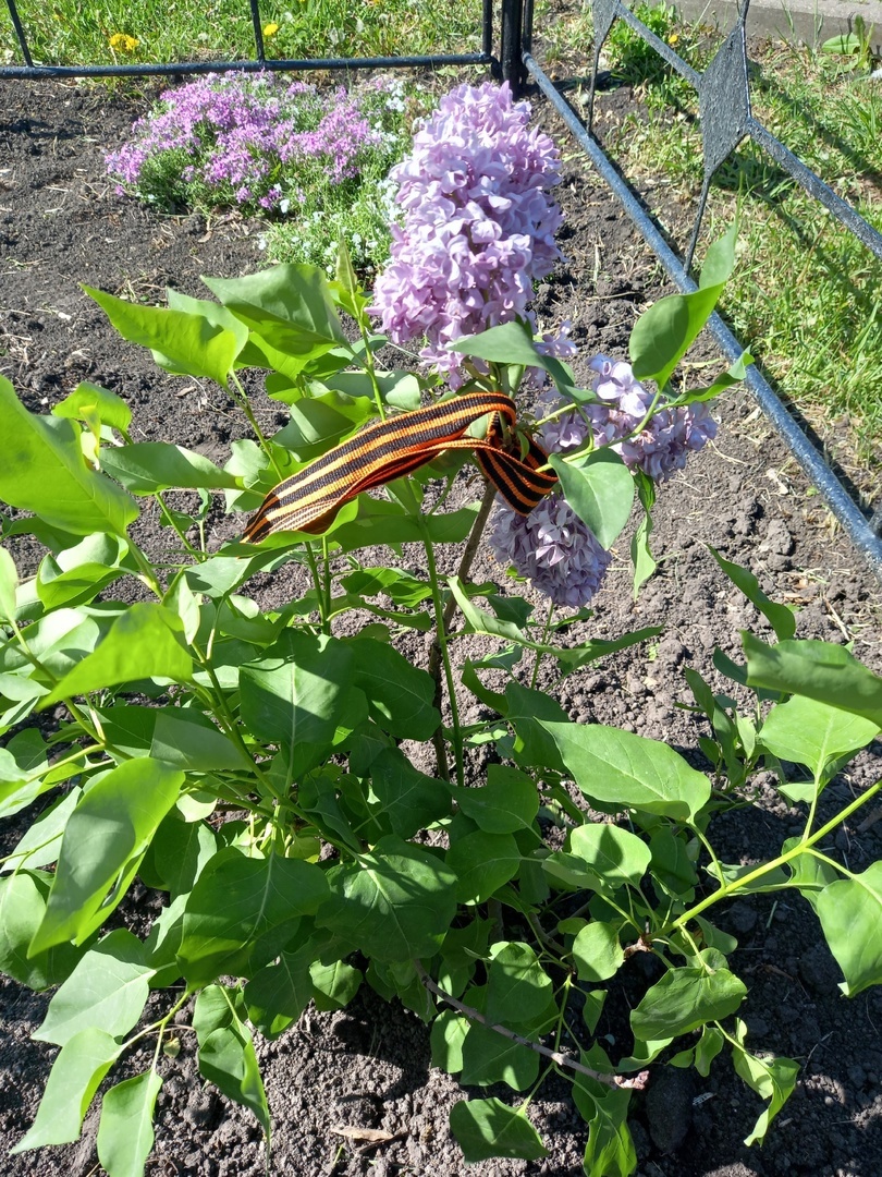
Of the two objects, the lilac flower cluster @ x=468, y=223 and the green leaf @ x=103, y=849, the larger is the lilac flower cluster.
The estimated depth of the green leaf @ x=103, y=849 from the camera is 55.6 cm.
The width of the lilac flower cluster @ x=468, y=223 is 8.6 cm.
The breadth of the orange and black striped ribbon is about 2.7 cm.
